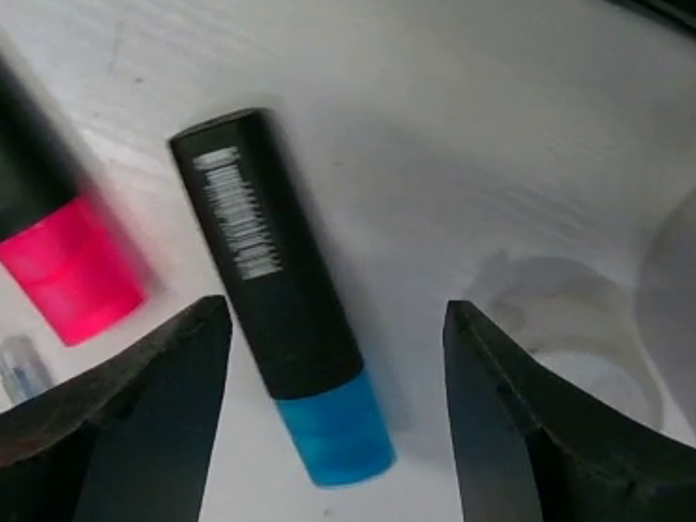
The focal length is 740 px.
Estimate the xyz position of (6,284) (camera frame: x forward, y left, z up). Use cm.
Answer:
(20.0, 9.2, -0.6)

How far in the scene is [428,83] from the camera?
0.565ft

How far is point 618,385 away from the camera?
18.9cm

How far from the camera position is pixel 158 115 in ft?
0.585

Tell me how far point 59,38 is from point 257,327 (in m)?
0.083

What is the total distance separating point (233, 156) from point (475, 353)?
0.082 metres

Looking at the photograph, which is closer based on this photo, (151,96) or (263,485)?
(151,96)

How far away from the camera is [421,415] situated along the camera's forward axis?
21.5cm

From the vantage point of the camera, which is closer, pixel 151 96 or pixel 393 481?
pixel 151 96

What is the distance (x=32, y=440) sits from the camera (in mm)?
80

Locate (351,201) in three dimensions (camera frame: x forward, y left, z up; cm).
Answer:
(18.6, -0.1, 1.5)

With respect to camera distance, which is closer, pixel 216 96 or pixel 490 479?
pixel 490 479

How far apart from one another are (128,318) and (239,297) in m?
0.040

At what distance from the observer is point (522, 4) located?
0.536 feet

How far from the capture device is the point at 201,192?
0.173 meters

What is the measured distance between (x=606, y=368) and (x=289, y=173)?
94mm

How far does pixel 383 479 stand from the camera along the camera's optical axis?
0.225 metres

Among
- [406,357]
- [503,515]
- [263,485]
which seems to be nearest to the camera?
[503,515]

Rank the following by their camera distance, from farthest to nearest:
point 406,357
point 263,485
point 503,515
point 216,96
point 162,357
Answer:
point 263,485, point 406,357, point 216,96, point 162,357, point 503,515

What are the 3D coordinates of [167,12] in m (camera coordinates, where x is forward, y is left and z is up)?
(0.167, 0.042, 0.057)

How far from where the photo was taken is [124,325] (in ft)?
0.671

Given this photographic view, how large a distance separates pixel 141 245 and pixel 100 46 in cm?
5.2

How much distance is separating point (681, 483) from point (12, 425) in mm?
73
